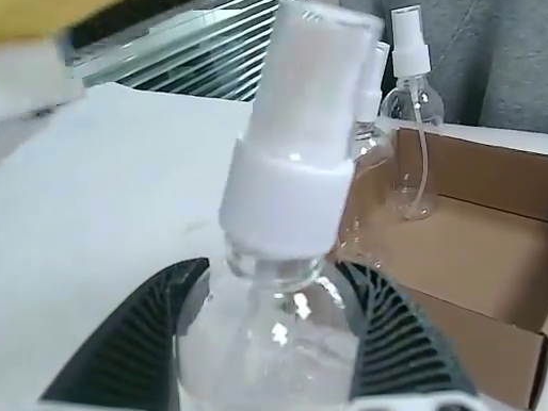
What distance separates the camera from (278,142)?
8.8cm

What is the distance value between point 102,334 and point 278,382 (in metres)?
0.038

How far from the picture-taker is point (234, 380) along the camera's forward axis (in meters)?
0.105

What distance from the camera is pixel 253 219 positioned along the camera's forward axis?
0.094 meters

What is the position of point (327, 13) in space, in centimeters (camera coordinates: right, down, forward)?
(0.9, -3.2, 8.0)

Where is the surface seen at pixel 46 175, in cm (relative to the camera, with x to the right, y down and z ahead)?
(-26.5, -3.6, 57.0)

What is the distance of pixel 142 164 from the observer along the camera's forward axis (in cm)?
55.5

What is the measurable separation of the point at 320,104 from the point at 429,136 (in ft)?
0.993

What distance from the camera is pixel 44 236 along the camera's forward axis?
1.509 feet

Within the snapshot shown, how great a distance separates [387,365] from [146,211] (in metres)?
0.413

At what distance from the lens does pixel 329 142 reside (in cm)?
8.8

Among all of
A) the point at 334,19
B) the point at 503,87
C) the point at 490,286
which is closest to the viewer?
the point at 334,19

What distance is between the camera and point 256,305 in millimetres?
104

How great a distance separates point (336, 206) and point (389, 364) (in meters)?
0.032

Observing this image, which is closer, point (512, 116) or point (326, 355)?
point (326, 355)

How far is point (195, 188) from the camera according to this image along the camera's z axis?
49.8 cm

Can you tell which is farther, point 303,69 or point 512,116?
point 512,116
